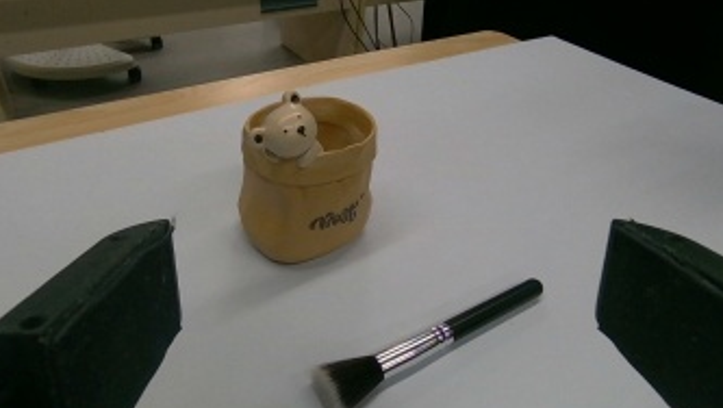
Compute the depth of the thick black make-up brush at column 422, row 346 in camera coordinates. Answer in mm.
243 mm.
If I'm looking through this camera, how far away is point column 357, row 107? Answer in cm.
29 cm.
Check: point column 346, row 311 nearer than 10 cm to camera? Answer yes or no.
No.
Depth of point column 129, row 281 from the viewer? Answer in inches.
3 in.
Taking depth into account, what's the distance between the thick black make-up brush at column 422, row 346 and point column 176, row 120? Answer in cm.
30 cm.
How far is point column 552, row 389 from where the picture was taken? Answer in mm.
240 mm.
